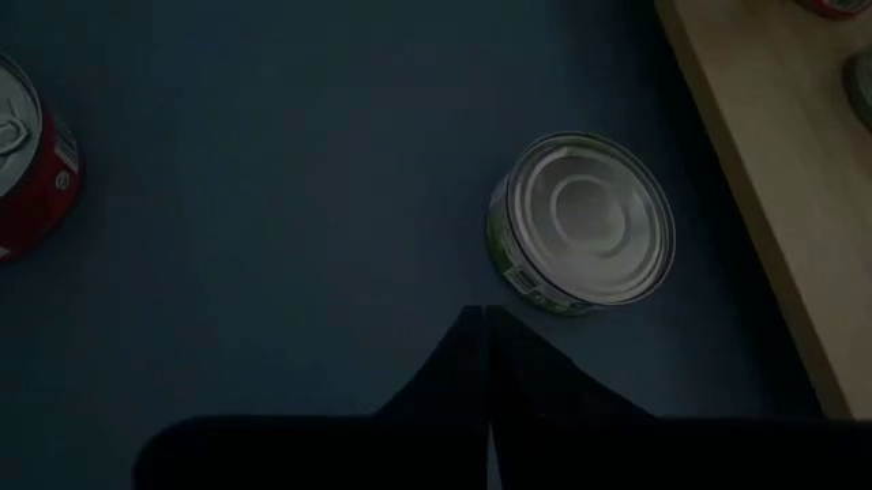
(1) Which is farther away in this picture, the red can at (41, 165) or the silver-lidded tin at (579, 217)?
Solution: the silver-lidded tin
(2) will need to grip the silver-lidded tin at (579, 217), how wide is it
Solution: 81 mm
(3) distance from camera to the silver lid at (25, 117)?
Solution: 154 mm
